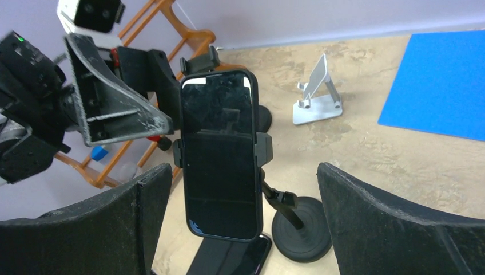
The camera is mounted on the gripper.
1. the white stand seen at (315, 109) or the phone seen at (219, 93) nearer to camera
The phone
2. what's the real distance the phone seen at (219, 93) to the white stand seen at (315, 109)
38.2 cm
